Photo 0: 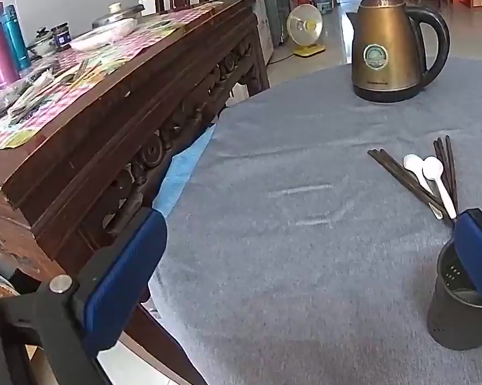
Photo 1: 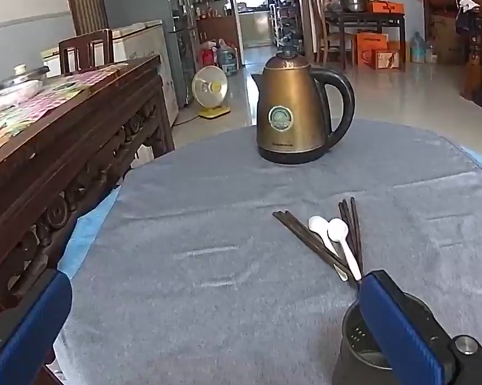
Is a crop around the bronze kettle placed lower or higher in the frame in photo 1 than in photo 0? lower
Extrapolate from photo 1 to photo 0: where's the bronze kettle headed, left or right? right
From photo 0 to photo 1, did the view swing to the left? no
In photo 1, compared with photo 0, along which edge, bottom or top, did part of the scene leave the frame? bottom
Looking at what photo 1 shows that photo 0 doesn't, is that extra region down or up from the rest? up
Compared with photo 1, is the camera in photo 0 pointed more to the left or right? left
